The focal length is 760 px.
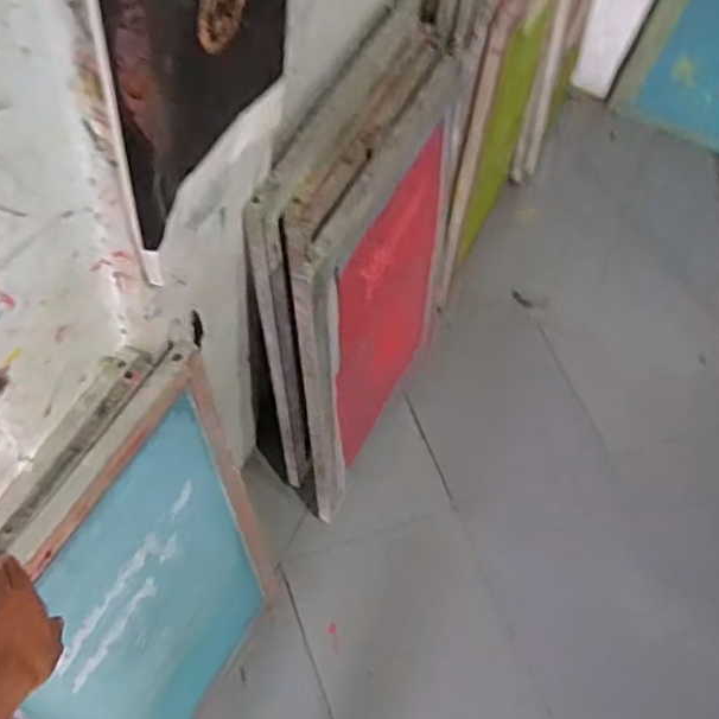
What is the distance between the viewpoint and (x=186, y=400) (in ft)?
3.008

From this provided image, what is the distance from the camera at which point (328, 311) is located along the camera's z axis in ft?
3.526

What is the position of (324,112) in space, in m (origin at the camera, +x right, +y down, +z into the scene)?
(-0.052, -0.347, 1.127)

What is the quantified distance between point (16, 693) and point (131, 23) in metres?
0.488

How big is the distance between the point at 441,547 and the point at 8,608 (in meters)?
1.120

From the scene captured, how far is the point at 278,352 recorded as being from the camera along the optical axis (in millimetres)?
1242

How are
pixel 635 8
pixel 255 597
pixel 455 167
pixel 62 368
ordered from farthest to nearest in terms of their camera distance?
1. pixel 635 8
2. pixel 455 167
3. pixel 255 597
4. pixel 62 368

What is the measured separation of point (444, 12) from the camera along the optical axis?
4.469 feet

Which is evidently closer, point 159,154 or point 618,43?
point 159,154

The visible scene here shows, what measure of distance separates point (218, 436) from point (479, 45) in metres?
0.826

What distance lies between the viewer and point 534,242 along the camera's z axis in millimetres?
2259

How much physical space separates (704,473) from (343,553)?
101.2 cm

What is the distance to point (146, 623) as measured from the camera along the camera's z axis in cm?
99.4

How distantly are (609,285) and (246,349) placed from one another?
121.9 cm

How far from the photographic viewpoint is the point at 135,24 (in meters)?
0.566

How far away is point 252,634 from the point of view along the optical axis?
4.612ft

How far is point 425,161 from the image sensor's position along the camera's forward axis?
128.1cm

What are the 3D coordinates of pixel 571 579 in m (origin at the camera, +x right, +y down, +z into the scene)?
(0.476, 0.498, 1.674)

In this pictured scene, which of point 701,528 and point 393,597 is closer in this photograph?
point 393,597

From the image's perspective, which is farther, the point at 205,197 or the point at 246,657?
the point at 246,657

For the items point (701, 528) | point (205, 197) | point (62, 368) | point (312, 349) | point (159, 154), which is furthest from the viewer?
point (701, 528)

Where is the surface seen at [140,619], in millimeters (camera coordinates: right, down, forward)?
(-296, 351, 974)

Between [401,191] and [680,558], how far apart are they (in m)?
1.344
